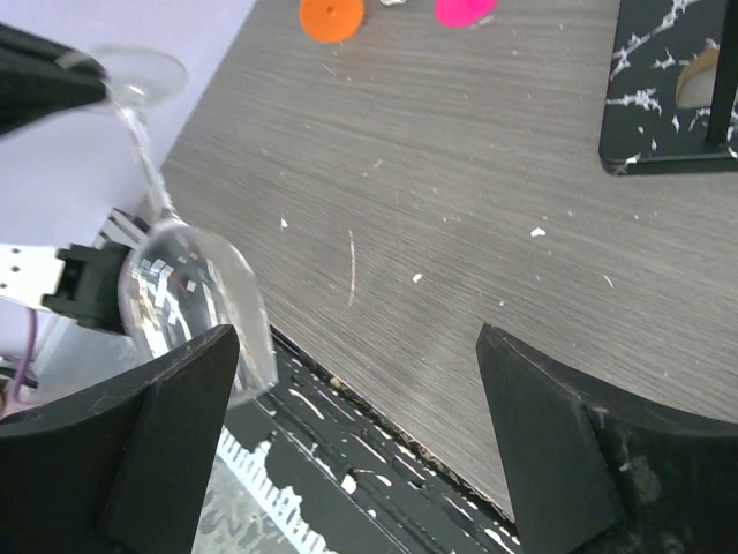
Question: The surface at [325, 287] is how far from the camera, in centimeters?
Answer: 45.4 centimeters

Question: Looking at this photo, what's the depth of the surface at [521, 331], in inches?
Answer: 13.4 inches

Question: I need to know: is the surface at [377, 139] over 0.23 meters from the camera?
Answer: yep

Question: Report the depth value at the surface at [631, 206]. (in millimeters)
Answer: 325 millimeters

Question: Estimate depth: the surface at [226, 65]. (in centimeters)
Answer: 69.4 centimeters

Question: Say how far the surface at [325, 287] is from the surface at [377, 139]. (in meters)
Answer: 0.167 meters

